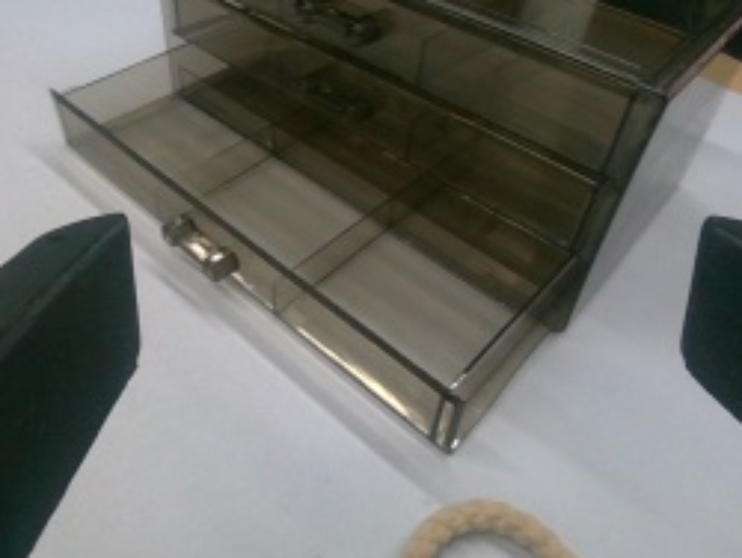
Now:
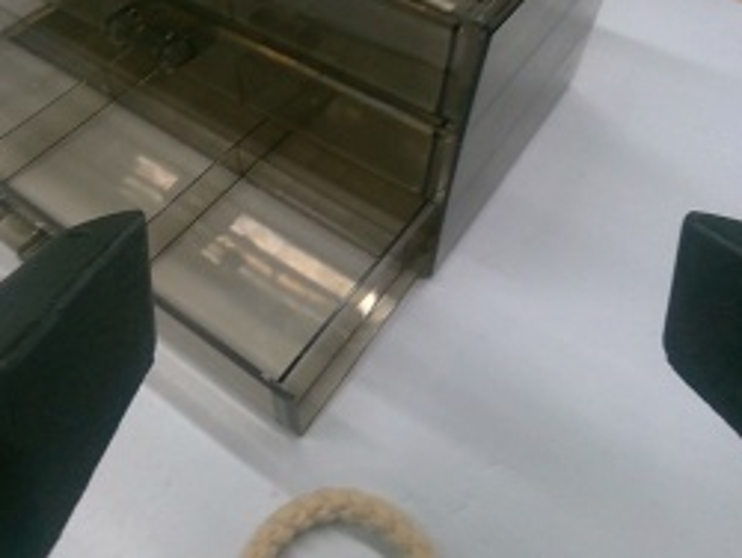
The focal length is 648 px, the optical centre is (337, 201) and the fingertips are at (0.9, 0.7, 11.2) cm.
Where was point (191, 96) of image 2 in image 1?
[353, 154]
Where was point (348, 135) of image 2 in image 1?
[501, 192]
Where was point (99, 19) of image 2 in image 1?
[284, 80]
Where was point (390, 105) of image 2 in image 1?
[556, 161]
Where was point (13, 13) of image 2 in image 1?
[195, 74]
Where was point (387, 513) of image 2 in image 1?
[539, 527]
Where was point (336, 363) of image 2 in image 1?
[490, 383]
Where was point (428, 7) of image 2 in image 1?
[611, 76]
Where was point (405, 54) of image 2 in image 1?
[574, 120]
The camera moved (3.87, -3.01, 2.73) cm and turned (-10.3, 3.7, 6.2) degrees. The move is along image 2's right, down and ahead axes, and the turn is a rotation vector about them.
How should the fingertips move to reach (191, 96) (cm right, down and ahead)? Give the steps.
Same point in image 1: (353, 154)
Lens distortion: small
With the camera's turn undone = (353, 154) rotated by (10.3, -3.7, -6.2) degrees = (299, 35)
Disparity in x = 299 - 191 = 108 px
Pixels from centre = 299 - 337 = -38 px
Depth = (focal length * move right - pixels from centre * move ahead) / disparity = (648 * 3.87 - (-38) * 2.73) / 108 = (2507.76 - (-103.74)) / 108 = 2611.5 / 108 = 24.2 cm
Right of the camera = (x - centre x) * depth / focal length = (191 - 337) * 24.2 / 648 = -5.5 cm
Down from the camera = (y - centre y) * depth / focal length = (96 - 201) * 24.2 / 648 = -3.9 cm
Offset = (right, down, depth) - fingertips = (-5.5, -3.9, 24.2) - (0.9, 0.7, 11.2) = (-6.4, -4.6, 13.0) cm
Between the fingers? no
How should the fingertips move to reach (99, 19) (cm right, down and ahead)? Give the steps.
Same point in image 1: (284, 80)
Lens distortion: small
With the camera's turn undone = (284, 80) rotated by (10.3, -3.7, -6.2) degrees = (218, -38)
Disparity in x = 218 - 99 = 119 px
Pixels from centre = 218 - 337 = -119 px
Depth = (focal length * move right - pixels from centre * move ahead) / disparity = (648 * 3.87 - (-119) * 2.73) / 119 = (2507.76 - (-324.87)) / 119 = 2832.63 / 119 = 23.8 cm
Right of the camera = (x - centre x) * depth / focal length = (99 - 337) * 23.8 / 648 = -8.7 cm
Down from the camera = (y - centre y) * depth / focal length = (19 - 201) * 23.8 / 648 = -6.7 cm
Offset = (right, down, depth) - fingertips = (-8.7, -6.7, 23.8) - (0.9, 0.7, 11.2) = (-9.6, -7.4, 12.6) cm
Between the fingers? no
